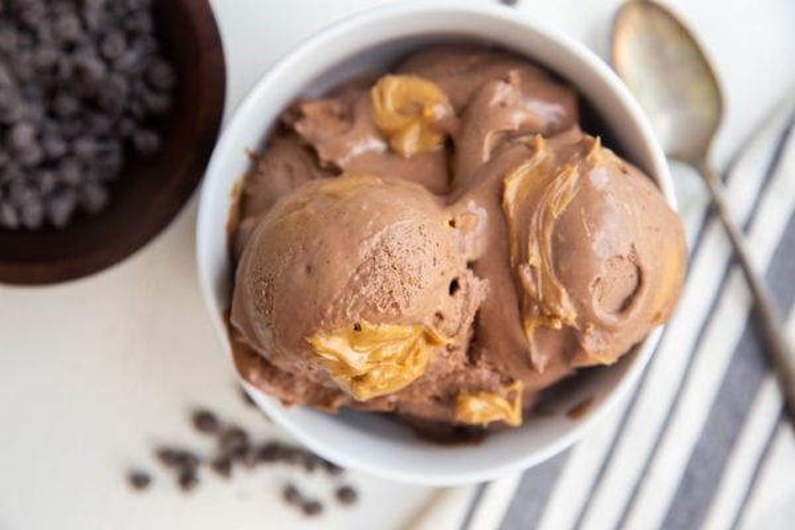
The maximum extent of the peanut butter swirl at <534, 233> is roughly 5 cm.
Along the camera's viewing axis, the melted peanut butter drizzle at <375, 355> is 32 cm out.
